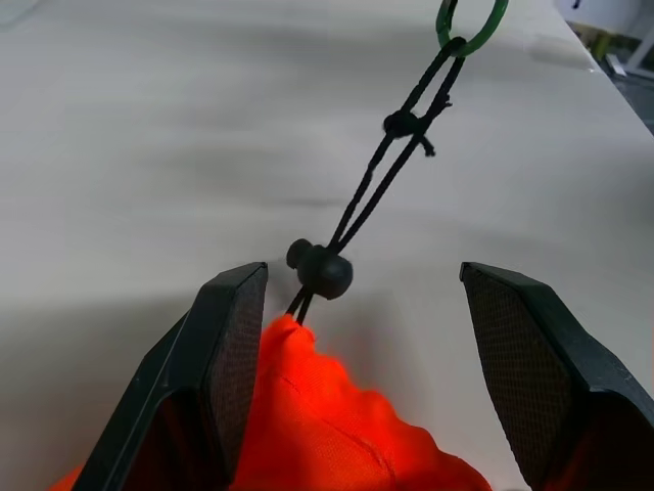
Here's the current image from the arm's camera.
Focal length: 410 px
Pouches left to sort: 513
Prompt: What depth would a depth sensor at the camera report for the orange pouch near (337, 430)? Use meters.
Response: roughly 0.091 metres

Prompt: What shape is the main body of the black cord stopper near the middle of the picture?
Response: Round, like a ball

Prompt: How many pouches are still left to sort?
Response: 513 pouches

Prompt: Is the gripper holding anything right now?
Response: No, its jaws are open and nothing is clamped between them.

Prompt: How far are the orange pouch near (337, 430) and the round toggle near (322, 272) from each other? Use meters.
Response: roughly 0.036 metres

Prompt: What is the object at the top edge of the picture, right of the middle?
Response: It is a green ring with a black cord looped through it.

Prompt: Please report the distance between the lens and the point at (230, 458). Use meters.
Response: roughly 0.068 metres

Prompt: How much more distant than the point at (172, 352) is the point at (313, 446)? Use meters.
Response: roughly 0.024 metres

